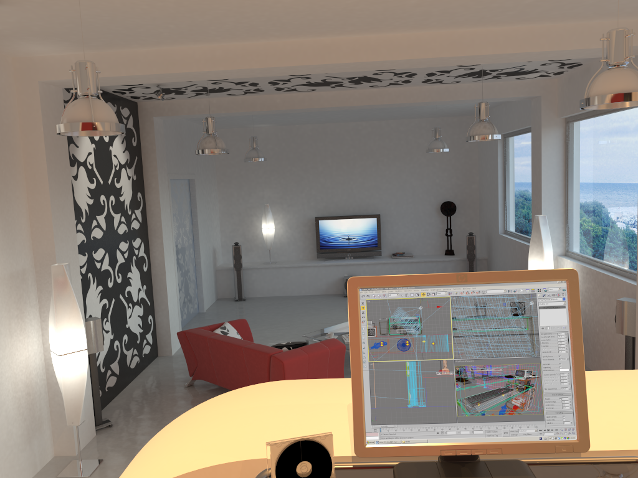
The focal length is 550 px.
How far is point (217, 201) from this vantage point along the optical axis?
463 inches

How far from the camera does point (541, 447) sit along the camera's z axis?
108 cm

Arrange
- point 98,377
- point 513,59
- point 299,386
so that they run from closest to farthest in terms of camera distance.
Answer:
point 299,386, point 513,59, point 98,377

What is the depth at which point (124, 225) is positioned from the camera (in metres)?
6.77

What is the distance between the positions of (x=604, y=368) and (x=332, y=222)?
6377 mm

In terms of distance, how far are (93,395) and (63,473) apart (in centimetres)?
91

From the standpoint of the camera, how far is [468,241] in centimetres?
1073

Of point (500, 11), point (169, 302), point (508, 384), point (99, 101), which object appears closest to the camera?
point (508, 384)

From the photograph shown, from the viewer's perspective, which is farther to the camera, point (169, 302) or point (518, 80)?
point (169, 302)

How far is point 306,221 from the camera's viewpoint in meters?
11.8

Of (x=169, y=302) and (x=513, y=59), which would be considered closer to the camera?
(x=513, y=59)

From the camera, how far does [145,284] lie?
7.39 meters

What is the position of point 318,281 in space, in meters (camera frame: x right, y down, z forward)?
(-0.01, 0.87, 11.30)

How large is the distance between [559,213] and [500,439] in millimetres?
6855

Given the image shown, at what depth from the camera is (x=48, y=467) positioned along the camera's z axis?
4.79 meters

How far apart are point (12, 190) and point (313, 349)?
3046 mm

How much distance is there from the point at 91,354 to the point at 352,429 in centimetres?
466

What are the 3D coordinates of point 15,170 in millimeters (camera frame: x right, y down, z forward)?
(-2516, -565, 4577)

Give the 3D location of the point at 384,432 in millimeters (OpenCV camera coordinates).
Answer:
(130, 385, 1096)

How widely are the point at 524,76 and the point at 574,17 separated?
2669 millimetres

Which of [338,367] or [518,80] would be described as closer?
[338,367]

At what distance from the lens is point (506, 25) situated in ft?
14.2

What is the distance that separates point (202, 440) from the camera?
1.47 m
